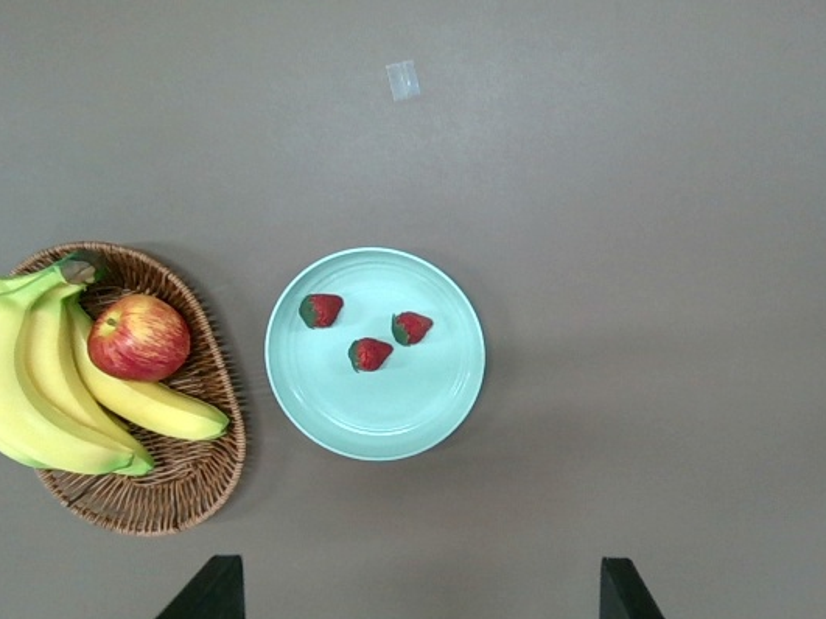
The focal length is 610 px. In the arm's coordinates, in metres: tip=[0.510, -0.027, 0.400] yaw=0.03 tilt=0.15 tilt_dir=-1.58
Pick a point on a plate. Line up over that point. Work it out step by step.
Plate: pixel (392, 412)
Where the gripper would land: (452, 310)
Gap right in the picture: about -0.060 m
Gap up in the picture: about -0.098 m
Picture right, in the arm's axes = (cos(yaw), sin(yaw)) = (cos(0.03), sin(0.03)) = (1.000, 0.030)
Picture up, in the arm's axes = (-sin(yaw), cos(yaw)) = (-0.030, 1.000)
Move = gap right * picture right + gap up * picture up = -0.060 * (1.000, 0.030) + (-0.098) * (-0.030, 1.000) = (-0.057, -0.100) m
Target = tip + move = (0.510, -0.027) + (-0.057, -0.100) = (0.453, -0.127) m
Length of the move = sqrt((-0.057)^2 + (-0.100)^2) = 0.115 m
Lined up to begin with (within 0.02 m)? 0.115 >= 0.02, so no
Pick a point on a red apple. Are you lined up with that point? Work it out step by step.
Red apple: pixel (140, 336)
Where the gripper would land: (452, 310)
Gap right in the picture: about -0.253 m
Gap up in the picture: about -0.004 m
Picture right, in the arm's axes = (cos(yaw), sin(yaw)) = (cos(0.03), sin(0.03)) = (1.000, 0.030)
Picture up, in the arm's axes = (-sin(yaw), cos(yaw)) = (-0.030, 1.000)
Move = gap right * picture right + gap up * picture up = -0.253 * (1.000, 0.030) + (-0.004) * (-0.030, 1.000) = (-0.253, -0.012) m
Target = tip + move = (0.510, -0.027) + (-0.253, -0.012) = (0.257, -0.039) m
Length of the move = sqrt((-0.253)^2 + (-0.012)^2) = 0.253 m
Lined up (within 0.02 m)? 0.253 >= 0.02, so no
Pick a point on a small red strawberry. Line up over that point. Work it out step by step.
Small red strawberry: pixel (411, 327)
Where the gripper would land: (452, 310)
Gap right in the picture: about -0.038 m
Gap up in the picture: about -0.014 m
Picture right, in the arm's axes = (cos(yaw), sin(yaw)) = (cos(0.03), sin(0.03)) = (1.000, 0.030)
Picture up, in the arm's axes = (-sin(yaw), cos(yaw)) = (-0.030, 1.000)
Move = gap right * picture right + gap up * picture up = -0.038 * (1.000, 0.030) + (-0.014) * (-0.030, 1.000) = (-0.038, -0.015) m
Target = tip + move = (0.510, -0.027) + (-0.038, -0.015) = (0.472, -0.042) m
Length of the move = sqrt((-0.038)^2 + (-0.015)^2) = 0.041 m
Lined up to begin with (within 0.02 m)? 0.041 >= 0.02, so no
